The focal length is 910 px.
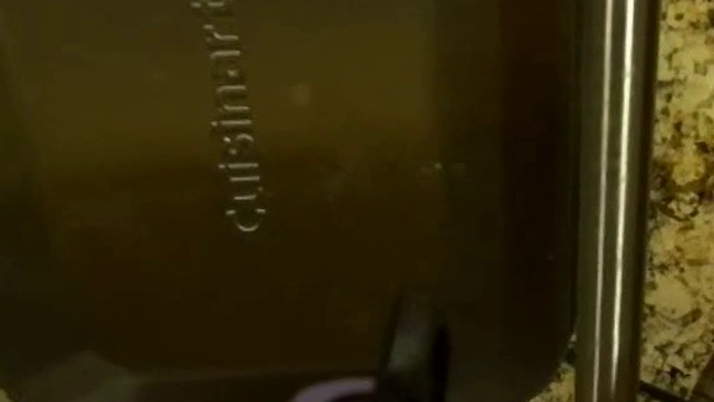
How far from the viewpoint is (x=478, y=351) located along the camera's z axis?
1.080ft

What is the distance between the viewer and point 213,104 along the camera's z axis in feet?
0.955

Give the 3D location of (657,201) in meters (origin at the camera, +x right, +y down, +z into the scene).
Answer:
(0.155, -0.001, 0.453)

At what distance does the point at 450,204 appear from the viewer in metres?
0.299

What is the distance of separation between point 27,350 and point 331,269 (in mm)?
119

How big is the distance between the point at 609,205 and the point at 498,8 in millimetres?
78

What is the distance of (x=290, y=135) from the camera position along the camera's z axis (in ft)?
0.960

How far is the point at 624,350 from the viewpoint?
246 mm

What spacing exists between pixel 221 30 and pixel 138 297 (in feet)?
0.332

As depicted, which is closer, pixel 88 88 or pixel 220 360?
pixel 88 88

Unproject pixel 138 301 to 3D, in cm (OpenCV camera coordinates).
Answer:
(-7.3, 3.5, 32.8)

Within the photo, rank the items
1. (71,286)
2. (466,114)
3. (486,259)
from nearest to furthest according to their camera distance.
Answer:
(466,114), (486,259), (71,286)

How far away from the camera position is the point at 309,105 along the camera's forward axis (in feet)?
0.944

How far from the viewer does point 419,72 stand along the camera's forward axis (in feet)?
0.922

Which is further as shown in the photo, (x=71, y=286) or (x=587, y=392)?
(x=71, y=286)

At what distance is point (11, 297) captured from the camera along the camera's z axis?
34.1 centimetres

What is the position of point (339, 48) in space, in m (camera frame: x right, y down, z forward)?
(-0.004, -0.045, 0.280)

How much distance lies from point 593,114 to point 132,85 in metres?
0.143

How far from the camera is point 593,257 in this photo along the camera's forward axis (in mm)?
235

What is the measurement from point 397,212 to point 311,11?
69mm

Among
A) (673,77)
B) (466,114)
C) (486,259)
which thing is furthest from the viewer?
(673,77)

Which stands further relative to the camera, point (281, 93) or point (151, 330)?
point (151, 330)

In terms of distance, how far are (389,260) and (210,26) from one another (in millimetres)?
93
